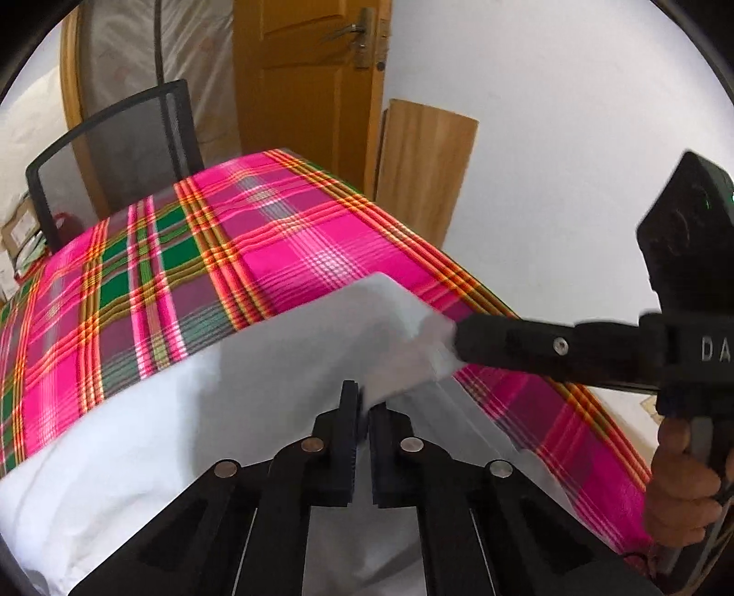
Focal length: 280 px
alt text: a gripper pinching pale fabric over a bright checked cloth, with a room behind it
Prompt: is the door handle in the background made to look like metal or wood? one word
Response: metal

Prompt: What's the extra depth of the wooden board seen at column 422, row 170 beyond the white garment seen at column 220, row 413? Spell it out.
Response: sixty-eight centimetres

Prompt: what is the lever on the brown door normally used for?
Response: opening the door

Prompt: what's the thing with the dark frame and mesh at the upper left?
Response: it's the mesh back of a chair.

